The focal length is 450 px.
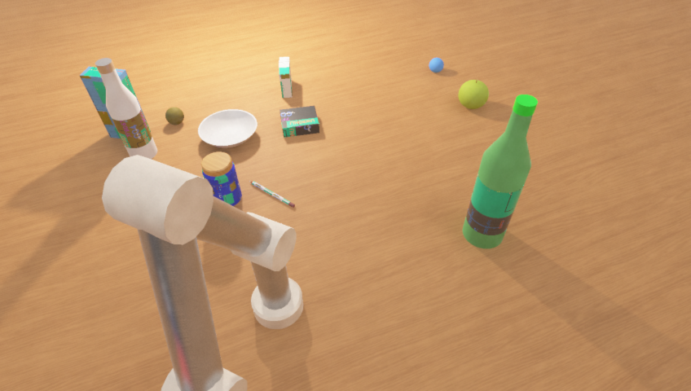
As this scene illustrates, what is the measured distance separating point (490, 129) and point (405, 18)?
0.599m

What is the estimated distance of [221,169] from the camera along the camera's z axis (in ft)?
2.760

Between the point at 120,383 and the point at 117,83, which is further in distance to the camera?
the point at 117,83

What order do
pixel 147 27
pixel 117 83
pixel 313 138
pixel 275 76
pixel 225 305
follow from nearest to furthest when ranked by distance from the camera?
1. pixel 225 305
2. pixel 117 83
3. pixel 313 138
4. pixel 275 76
5. pixel 147 27

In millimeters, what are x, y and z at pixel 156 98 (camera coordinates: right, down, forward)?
(-494, -252, 1182)

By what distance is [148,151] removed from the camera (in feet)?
3.300

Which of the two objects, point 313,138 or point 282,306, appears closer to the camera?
point 282,306

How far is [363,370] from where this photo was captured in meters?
0.685

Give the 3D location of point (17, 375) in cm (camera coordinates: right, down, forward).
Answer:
(-49.7, 27.2, 68.6)

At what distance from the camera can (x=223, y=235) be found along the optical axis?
0.485 meters

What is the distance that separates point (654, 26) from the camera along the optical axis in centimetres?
142.1

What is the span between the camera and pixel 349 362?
69.3cm

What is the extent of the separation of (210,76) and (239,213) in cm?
85.3

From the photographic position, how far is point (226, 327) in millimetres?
736

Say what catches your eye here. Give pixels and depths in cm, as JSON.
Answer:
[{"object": "bowl", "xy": [227, 128], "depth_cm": 108.7}, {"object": "bottle", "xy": [125, 112], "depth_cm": 92.2}, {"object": "ball", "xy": [174, 116], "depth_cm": 107.5}, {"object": "box", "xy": [299, 121], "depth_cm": 106.3}]

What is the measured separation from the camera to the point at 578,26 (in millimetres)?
1427

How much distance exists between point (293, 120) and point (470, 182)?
427 mm

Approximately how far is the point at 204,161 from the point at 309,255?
0.265 m
